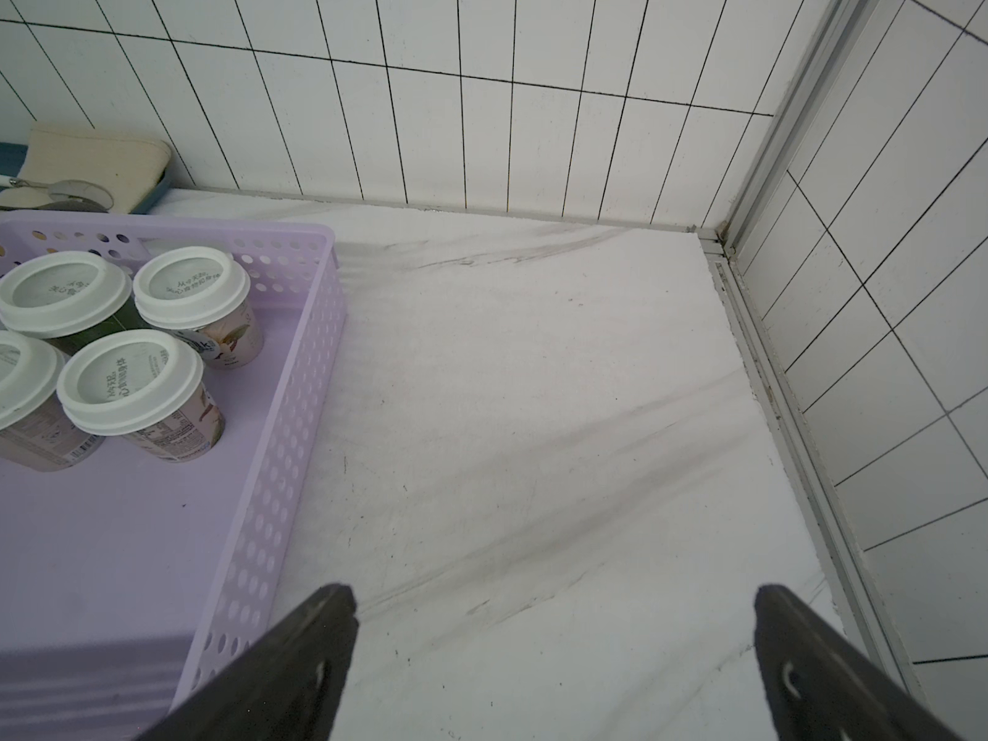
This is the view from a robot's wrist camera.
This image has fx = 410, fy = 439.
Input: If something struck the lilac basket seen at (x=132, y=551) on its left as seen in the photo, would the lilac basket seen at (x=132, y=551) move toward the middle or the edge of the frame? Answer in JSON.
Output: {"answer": "the middle"}
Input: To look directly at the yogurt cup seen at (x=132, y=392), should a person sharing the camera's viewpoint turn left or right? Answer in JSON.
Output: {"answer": "left"}
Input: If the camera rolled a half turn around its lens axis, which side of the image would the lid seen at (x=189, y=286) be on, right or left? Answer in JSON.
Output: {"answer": "right"}
